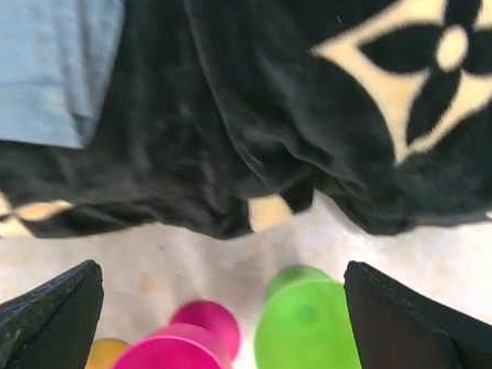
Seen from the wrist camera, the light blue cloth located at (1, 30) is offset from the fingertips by 11.9 cm to the left.
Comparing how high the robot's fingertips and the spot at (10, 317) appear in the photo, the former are higher.
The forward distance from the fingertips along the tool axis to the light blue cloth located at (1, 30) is 13.7 cm.
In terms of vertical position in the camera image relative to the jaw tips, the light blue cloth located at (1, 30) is further up.
